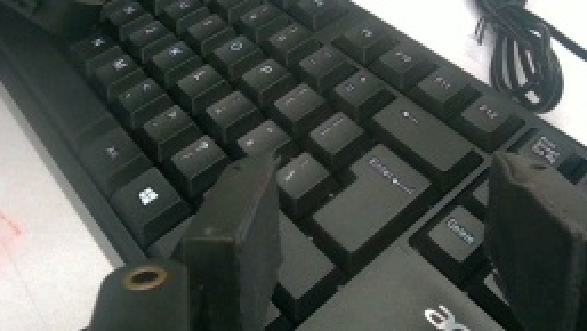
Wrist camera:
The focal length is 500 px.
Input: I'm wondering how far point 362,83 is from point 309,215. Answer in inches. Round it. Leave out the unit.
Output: 2
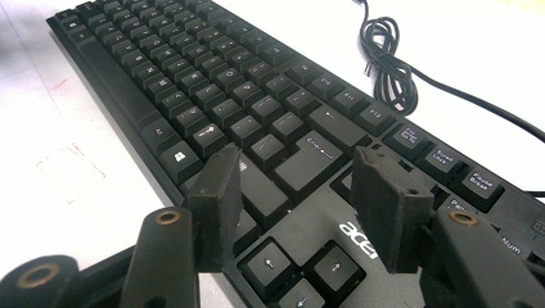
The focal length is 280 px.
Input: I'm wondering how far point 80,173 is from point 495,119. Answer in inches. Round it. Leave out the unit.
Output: 11
